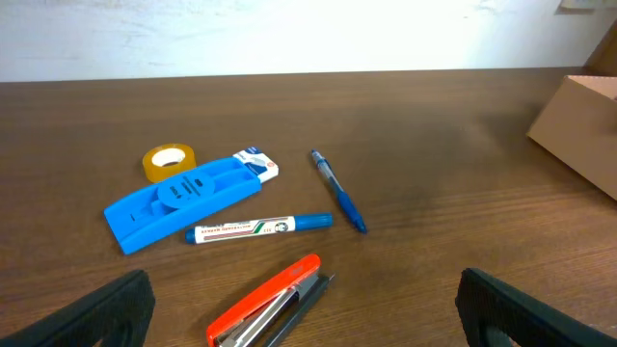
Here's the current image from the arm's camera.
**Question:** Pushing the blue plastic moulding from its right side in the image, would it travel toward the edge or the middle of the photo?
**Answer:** the edge

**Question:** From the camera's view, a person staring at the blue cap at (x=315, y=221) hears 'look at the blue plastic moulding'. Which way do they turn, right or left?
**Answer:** left

